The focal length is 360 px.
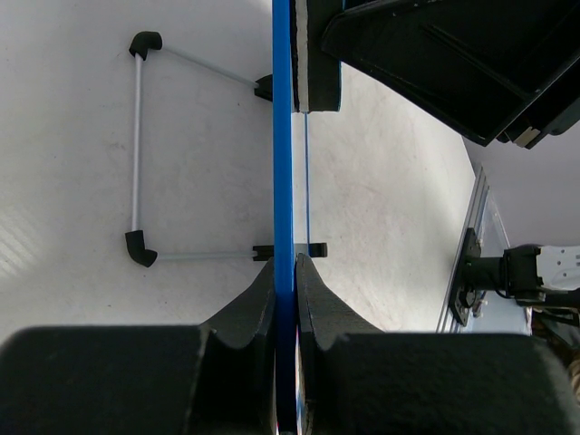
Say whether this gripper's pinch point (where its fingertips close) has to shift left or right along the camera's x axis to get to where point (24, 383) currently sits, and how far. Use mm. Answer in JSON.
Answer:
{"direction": "left", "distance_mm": 22}

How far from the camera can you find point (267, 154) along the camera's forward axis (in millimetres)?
325

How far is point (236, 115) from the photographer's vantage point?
0.30m

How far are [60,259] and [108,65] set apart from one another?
0.13 m

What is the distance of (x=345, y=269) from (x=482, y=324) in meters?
0.50

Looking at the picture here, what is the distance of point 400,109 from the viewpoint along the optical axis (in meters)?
0.53

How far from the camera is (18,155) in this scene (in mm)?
192

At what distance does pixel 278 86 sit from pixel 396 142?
432mm

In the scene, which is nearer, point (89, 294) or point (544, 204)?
point (89, 294)

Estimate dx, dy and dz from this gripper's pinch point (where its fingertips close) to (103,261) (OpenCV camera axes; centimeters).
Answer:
(-11.5, 0.7, 6.9)

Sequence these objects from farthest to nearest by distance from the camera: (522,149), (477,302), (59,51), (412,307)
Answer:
(522,149)
(477,302)
(412,307)
(59,51)

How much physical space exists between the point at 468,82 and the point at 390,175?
36.2 cm

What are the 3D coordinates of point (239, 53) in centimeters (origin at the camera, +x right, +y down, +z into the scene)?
(-4.6, -14.8, 30.9)

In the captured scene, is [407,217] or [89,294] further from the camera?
[407,217]

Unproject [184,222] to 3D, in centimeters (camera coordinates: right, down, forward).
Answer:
(-7.9, 0.0, 26.0)

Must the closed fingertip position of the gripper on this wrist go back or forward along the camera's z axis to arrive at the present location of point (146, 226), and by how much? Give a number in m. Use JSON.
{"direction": "forward", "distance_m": 0.090}

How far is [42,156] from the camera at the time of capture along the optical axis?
0.654 ft

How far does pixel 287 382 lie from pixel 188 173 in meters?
0.20

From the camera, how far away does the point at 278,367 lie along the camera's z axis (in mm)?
99

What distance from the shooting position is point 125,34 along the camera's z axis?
0.781 ft

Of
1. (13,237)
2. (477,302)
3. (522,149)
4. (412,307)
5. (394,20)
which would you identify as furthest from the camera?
(522,149)

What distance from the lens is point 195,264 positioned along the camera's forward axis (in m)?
0.26

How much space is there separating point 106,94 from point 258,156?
12.9 cm

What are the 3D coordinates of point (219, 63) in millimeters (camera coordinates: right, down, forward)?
(-60, -132, 293)

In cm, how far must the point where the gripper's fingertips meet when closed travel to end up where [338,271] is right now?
24.7

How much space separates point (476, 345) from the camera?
0.107ft
